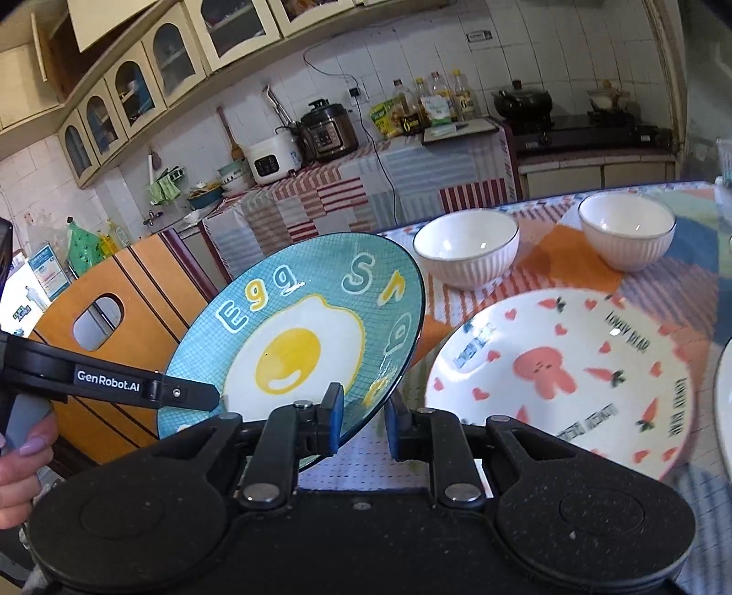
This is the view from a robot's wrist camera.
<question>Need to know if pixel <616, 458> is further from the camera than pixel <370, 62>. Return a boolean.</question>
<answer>false</answer>
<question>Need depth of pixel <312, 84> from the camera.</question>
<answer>~52.2 inches</answer>
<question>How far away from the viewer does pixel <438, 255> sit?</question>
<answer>~14.8 inches</answer>
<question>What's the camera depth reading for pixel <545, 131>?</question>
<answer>~39.4 inches</answer>
